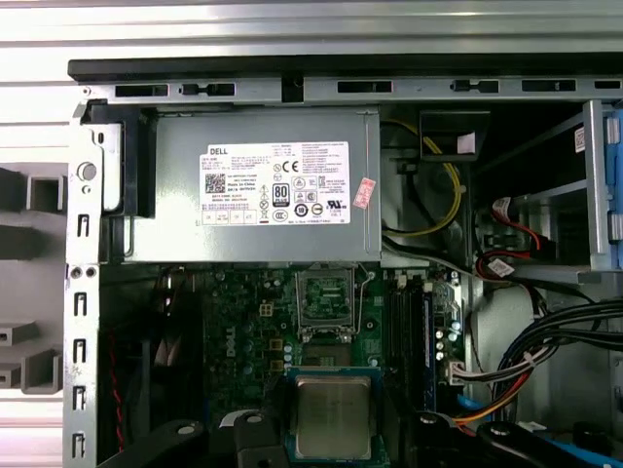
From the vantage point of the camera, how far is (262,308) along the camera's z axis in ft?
1.103

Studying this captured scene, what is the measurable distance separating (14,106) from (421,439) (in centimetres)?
45.3

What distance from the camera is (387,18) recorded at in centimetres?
36.7

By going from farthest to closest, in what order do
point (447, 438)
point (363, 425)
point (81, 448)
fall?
point (81, 448) → point (363, 425) → point (447, 438)

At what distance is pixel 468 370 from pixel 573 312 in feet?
0.356

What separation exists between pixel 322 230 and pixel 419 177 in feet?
0.612

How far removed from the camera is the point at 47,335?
35.0 cm

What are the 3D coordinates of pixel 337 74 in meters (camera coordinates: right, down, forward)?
(0.013, -0.082, 0.191)

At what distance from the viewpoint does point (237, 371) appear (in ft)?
1.106

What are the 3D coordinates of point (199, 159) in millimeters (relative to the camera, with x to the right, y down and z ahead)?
(-59, -42, 201)

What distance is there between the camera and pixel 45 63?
370 mm

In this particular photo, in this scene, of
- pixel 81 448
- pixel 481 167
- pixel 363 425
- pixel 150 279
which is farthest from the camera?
pixel 481 167

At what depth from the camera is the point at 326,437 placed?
148 millimetres

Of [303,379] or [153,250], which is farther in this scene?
[153,250]

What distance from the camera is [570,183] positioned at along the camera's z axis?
8.56 inches

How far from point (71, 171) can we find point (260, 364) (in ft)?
0.719

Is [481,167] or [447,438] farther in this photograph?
[481,167]

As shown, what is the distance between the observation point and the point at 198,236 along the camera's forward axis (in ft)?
0.656

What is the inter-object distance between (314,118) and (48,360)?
310 mm

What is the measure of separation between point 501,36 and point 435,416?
380 mm

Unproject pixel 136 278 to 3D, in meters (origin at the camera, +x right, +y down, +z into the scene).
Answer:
(-0.109, 0.024, 0.238)

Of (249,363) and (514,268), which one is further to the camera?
(249,363)

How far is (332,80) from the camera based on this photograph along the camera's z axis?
19.2cm
